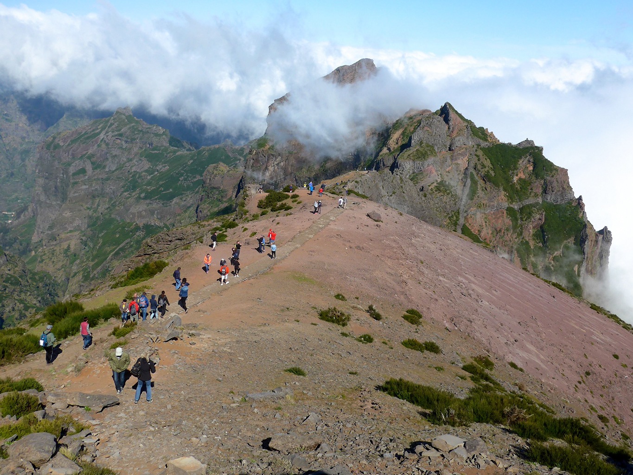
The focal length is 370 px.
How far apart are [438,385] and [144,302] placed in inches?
806

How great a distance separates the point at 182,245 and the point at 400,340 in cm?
5292

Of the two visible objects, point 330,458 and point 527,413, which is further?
point 527,413

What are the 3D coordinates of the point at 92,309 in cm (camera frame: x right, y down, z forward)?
(-1750, 562, 2937)

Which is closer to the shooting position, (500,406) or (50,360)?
(500,406)

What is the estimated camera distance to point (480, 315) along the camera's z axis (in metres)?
42.1

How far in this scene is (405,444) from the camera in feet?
43.0

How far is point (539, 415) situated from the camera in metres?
19.3

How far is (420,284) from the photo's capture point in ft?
140

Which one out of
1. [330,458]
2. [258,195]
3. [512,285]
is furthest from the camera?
[258,195]

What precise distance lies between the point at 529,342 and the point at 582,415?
11.2 metres

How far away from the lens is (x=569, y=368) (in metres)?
41.9

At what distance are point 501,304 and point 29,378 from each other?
48567mm

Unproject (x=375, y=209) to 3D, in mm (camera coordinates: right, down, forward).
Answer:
(10208, -4842, 64996)

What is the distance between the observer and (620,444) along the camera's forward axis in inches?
1182

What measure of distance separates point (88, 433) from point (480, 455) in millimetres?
12926

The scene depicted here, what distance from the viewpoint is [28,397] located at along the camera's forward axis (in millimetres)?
13801

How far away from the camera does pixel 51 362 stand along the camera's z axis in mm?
21194

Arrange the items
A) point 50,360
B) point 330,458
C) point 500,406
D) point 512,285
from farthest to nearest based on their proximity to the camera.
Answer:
point 512,285 > point 50,360 > point 500,406 > point 330,458

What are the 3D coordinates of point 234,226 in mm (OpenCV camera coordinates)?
(-12783, -1760, 58727)

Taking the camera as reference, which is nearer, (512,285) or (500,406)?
(500,406)

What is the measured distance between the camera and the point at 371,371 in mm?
22636

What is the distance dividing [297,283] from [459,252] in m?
37.6
